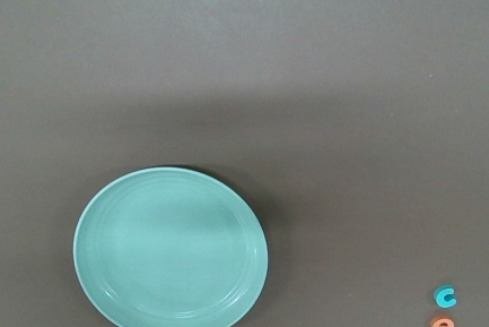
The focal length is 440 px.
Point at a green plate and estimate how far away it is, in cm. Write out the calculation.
Location: (171, 251)
Edges: (73, 254), (267, 254)
Apparent size = 267 − 73 = 194 px
Physical size ≈ 19.7 cm
Distance from the camera = focal length × physical size ÷ apparent size = 440 × 19.7 ÷ 194 = 44.7 cm
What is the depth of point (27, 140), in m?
0.432
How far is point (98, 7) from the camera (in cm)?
39.3
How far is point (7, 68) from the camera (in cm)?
40.9
